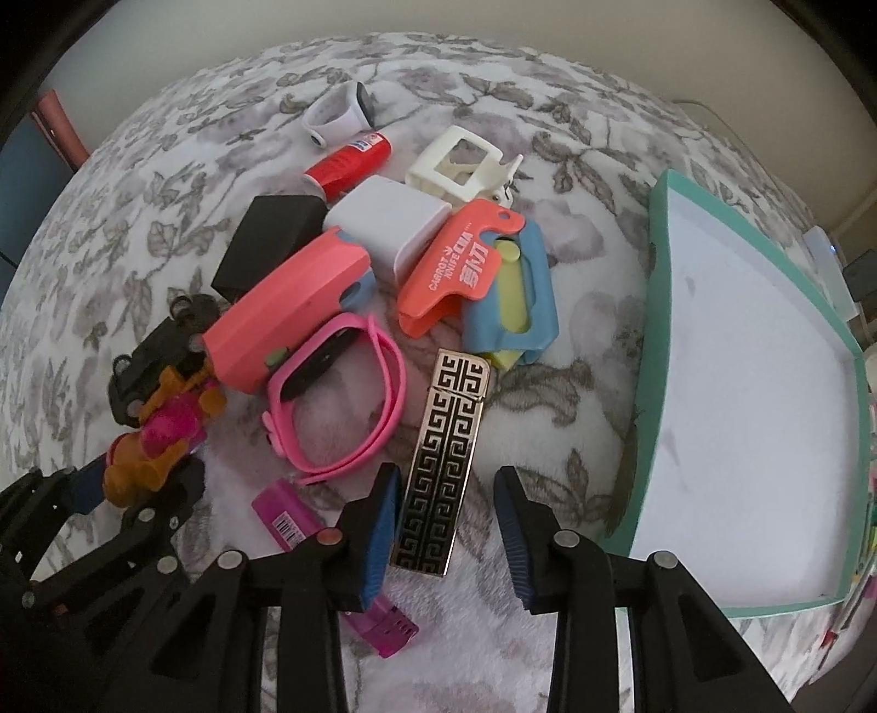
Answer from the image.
> After exchanging the two side halves of this picture, would the right half contain the small black box at (278,226)?
yes
> Taking max over x of the image's centre point and the small black box at (278,226), which would be picked, the centre or the object?
the centre
